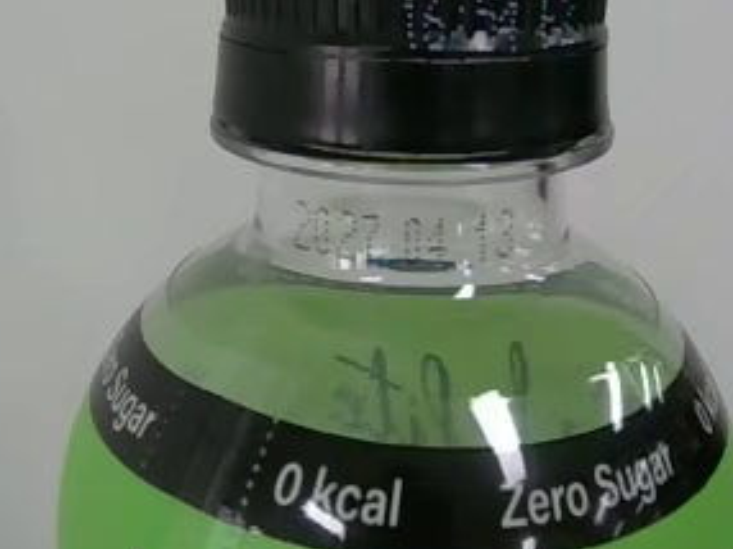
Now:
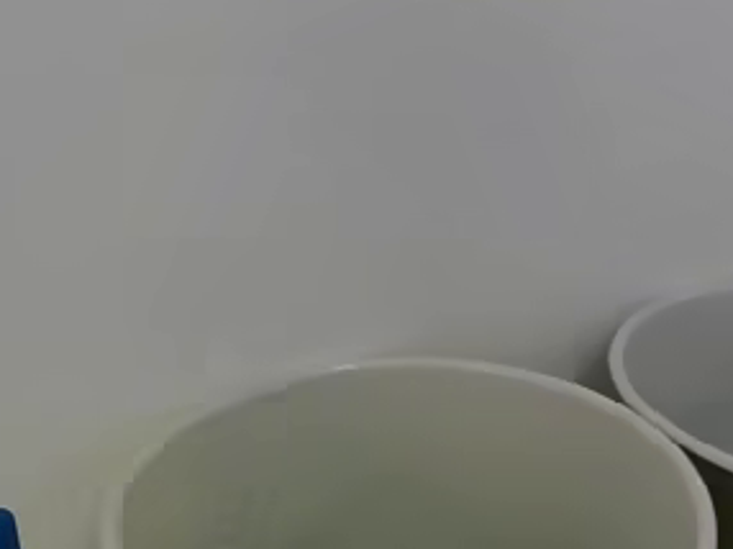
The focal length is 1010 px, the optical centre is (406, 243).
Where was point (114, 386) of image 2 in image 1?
out of view
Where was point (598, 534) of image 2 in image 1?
out of view
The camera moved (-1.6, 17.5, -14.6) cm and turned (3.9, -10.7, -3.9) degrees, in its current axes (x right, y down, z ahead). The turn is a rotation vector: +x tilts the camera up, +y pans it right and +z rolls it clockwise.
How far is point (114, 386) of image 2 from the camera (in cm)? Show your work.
Match in image 1: out of view, so can't triangulate
Depth by eye ≈ 39.7 cm
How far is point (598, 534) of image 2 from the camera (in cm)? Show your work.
Match in image 1: out of view, so can't triangulate
Depth by eye ≈ 41.0 cm
